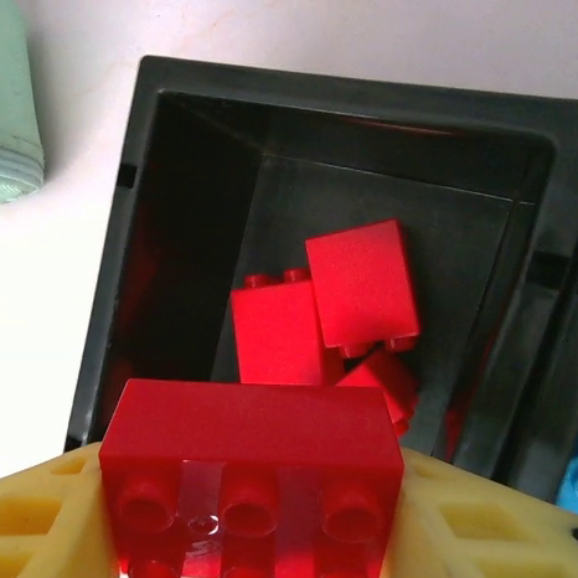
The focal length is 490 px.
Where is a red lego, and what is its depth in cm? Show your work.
Position in the image: (251, 486)
Edge pixels: (103, 483), (397, 494)
Apparent span = sqrt((397 - 103)**2 + (494 - 483)**2) = 294 px
Real span ~ 4.7 cm
Distance from the camera = focal length * real span / apparent span = 490 * 4.7 / 294 = 7.8 cm
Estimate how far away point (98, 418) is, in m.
0.159
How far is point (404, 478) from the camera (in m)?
0.078
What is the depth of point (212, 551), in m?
0.084
